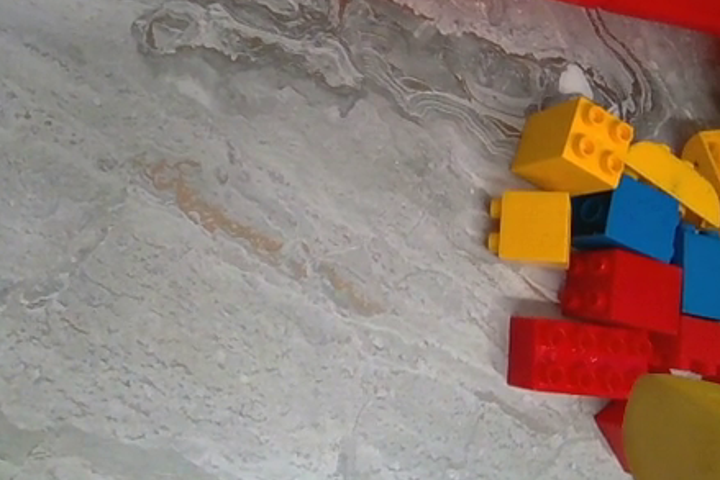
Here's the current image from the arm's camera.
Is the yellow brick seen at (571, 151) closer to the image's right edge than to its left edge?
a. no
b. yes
b
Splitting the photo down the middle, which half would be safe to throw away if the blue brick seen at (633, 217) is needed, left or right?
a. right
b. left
b
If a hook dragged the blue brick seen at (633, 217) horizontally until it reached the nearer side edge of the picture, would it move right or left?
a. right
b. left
a
